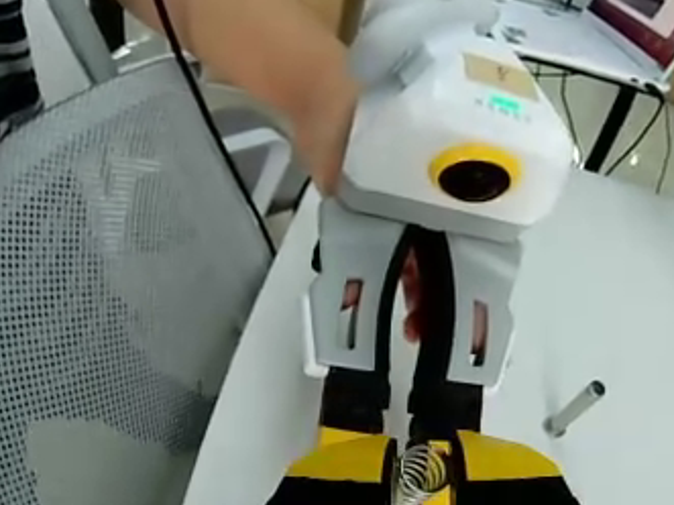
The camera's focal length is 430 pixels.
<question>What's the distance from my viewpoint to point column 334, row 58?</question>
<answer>Around 8.1 inches.</answer>
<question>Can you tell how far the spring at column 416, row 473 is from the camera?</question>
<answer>That's 4.2 inches.</answer>
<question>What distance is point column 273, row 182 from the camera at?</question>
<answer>Roughly 32.2 inches.</answer>
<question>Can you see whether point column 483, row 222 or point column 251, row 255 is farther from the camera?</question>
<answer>That's point column 251, row 255.</answer>
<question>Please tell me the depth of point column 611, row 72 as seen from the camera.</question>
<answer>Depth: 17.2 inches.</answer>
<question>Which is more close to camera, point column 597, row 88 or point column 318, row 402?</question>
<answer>Point column 318, row 402 is closer to the camera.</answer>
